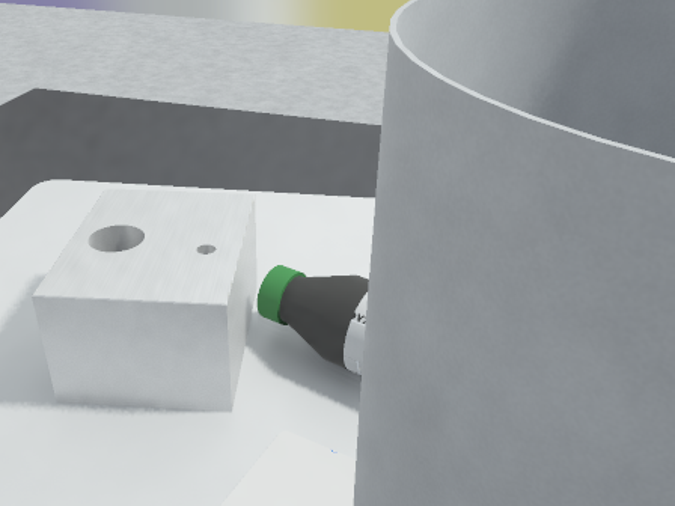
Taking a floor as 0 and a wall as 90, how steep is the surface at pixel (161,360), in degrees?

90 degrees.

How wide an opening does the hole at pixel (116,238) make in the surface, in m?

0.028 meters.

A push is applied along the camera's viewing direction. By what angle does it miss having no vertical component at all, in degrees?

30 degrees.

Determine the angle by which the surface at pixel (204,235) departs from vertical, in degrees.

90 degrees.

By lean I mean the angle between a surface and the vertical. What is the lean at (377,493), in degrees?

1 degree.

